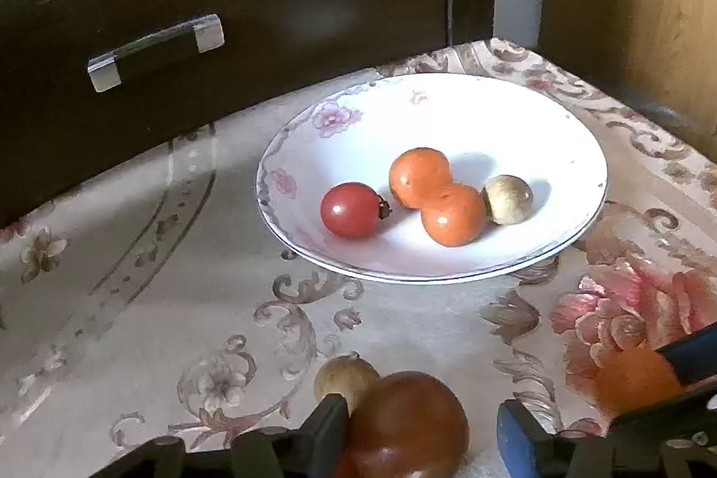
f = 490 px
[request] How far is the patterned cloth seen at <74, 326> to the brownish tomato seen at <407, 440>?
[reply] ~0.203 meters
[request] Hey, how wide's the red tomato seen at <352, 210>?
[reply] ~0.030 meters
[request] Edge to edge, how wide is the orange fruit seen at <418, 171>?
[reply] ~0.033 meters
